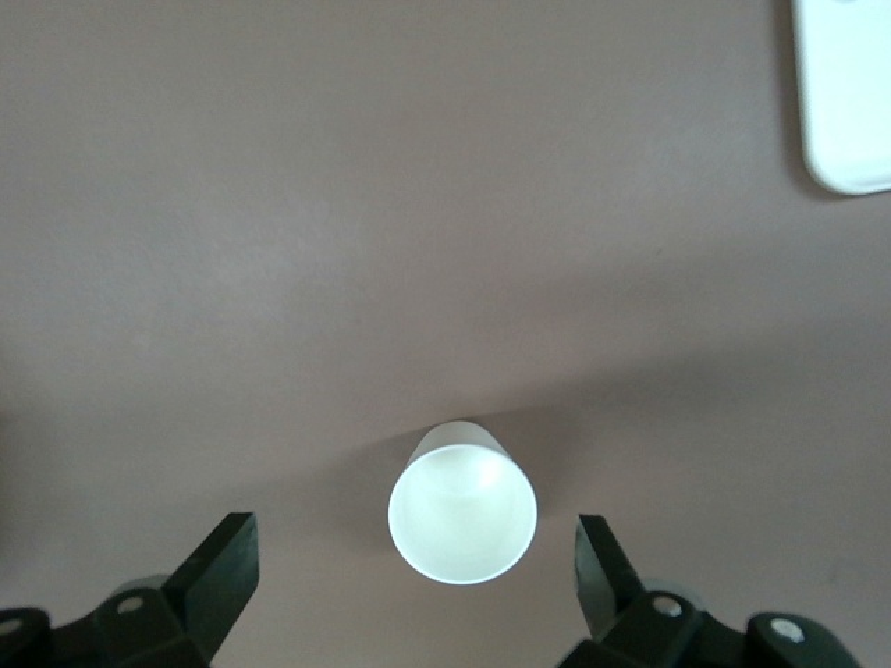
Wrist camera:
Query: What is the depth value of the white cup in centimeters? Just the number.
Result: 36.2
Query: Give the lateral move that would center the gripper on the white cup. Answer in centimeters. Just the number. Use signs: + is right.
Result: 1.9
